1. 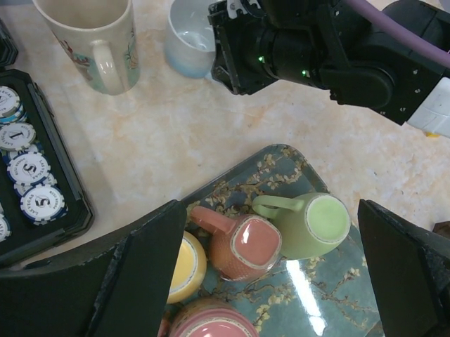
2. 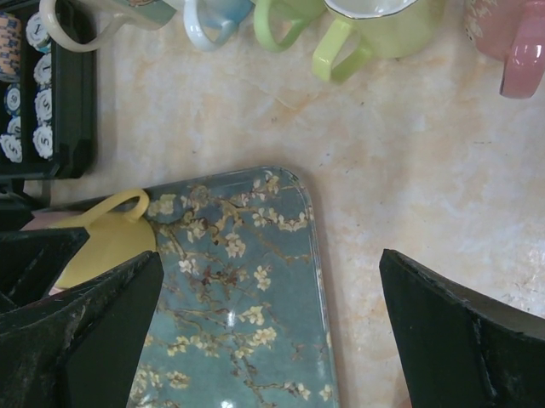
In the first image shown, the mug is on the right.
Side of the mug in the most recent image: right.
